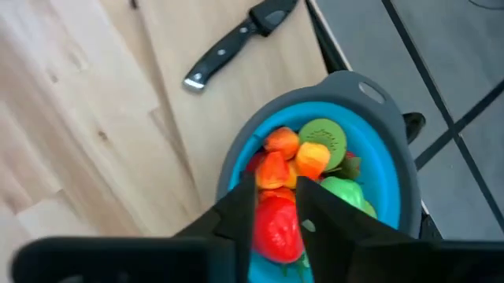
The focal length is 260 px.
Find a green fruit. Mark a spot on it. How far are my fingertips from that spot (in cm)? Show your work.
Where the fingertips would meet: pixel (277, 186), depth ≈ 10.9 cm
Green fruit: pixel (342, 187), depth ≈ 22.2 cm
Ahead = object depth - fingertip depth = 22.2 - 10.9 = 11.3 cm
Right of the fingertips ≈ 6.7 cm
Down from the fingertips ≈ 2.1 cm
Distance = √(ahead² + right² + down²) = √(11.3² + 6.7² + 2.1²) = 13.3 cm
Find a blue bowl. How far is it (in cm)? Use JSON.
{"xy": [370, 119], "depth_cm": 24.4}
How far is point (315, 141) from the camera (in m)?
0.240
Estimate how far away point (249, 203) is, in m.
0.080
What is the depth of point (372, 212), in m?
0.248
